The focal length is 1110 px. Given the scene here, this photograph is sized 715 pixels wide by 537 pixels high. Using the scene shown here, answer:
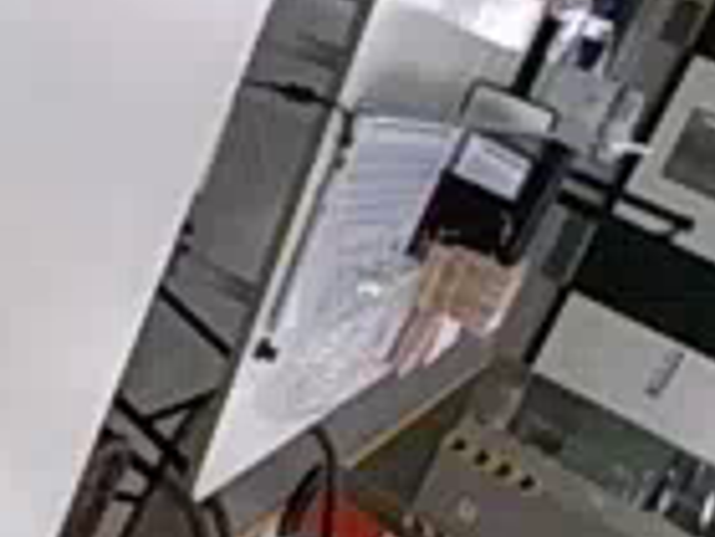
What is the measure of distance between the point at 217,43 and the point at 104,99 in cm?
8.4

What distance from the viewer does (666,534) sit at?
819.3 centimetres

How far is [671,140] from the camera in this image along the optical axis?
10129 millimetres

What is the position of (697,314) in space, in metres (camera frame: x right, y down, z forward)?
(2.944, 0.438, 10.182)

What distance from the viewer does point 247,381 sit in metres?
1.150

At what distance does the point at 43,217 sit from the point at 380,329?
3.517 feet

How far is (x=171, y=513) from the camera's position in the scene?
2.026 meters

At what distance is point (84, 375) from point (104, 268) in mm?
65

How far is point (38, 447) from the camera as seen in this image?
1.771 feet

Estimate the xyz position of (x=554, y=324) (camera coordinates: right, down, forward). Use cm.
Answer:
(179.4, 55.3, 1063.4)

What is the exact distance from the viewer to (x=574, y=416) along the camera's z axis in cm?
1061.0

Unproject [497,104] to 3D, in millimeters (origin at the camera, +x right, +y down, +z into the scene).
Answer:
(163, -193, 1392)

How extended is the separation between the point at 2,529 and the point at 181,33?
0.265 meters

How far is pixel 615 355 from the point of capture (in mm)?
10448

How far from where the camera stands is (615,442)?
1050.5 centimetres

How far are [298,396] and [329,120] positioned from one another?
42.7 centimetres

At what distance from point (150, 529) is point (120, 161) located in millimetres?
1627

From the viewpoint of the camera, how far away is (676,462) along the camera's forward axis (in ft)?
33.874
